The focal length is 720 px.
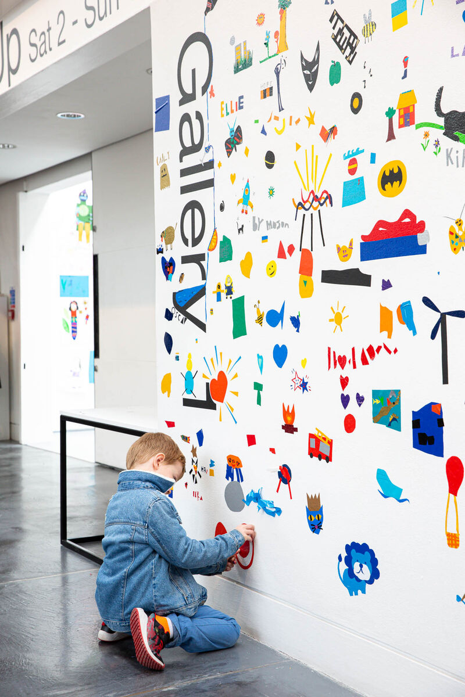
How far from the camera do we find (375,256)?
1.98 m

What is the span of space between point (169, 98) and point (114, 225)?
3617 millimetres

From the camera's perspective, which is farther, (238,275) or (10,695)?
(238,275)

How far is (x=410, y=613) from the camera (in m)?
1.88

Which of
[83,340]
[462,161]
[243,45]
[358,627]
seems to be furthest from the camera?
[83,340]

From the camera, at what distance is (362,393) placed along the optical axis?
6.68 feet

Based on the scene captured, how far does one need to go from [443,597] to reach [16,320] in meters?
7.12

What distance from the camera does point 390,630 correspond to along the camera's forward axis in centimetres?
195

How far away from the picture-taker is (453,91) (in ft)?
5.70

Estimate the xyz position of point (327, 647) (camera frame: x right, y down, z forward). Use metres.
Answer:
(0.28, 0.89, 2.15)

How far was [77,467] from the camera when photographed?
6.43 m

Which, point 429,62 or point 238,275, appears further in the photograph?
point 238,275

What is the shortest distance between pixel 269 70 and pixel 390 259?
85 cm

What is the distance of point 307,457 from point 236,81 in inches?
51.7

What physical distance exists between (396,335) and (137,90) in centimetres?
366

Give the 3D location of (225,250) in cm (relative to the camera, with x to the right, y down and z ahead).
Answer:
(-2, -35, 258)

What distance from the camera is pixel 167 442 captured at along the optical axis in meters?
2.55

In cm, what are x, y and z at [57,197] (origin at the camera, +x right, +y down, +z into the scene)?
(-210, -181, 866)

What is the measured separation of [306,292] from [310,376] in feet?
0.85

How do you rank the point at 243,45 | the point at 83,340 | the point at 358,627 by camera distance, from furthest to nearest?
the point at 83,340
the point at 243,45
the point at 358,627

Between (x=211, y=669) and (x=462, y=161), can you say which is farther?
(x=211, y=669)

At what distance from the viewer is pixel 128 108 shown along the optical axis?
17.7ft

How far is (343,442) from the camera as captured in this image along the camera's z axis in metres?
2.10
